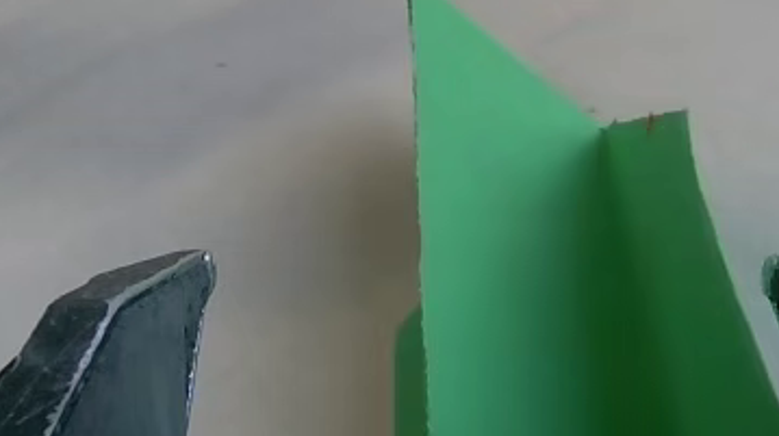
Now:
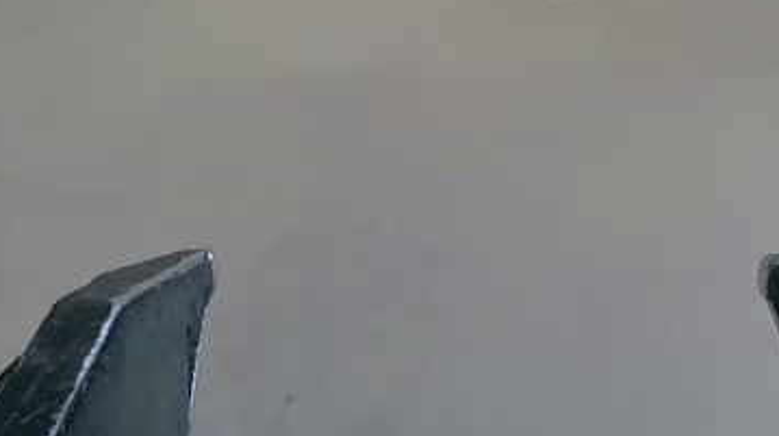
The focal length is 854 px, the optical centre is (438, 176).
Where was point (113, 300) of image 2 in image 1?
on the gripper
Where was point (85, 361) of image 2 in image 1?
on the gripper
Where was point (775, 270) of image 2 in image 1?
on the gripper
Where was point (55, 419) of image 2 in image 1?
on the gripper
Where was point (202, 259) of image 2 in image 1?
on the gripper
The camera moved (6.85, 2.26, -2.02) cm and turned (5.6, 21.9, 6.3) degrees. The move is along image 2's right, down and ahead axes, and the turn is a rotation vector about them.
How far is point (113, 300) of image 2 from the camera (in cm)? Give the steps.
In image 1: it moves with the camera, so can't triangulate
Estimated depth ≈ 7.9 cm
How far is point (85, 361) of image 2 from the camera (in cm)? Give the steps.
In image 1: it moves with the camera, so can't triangulate
Estimated depth ≈ 7.0 cm
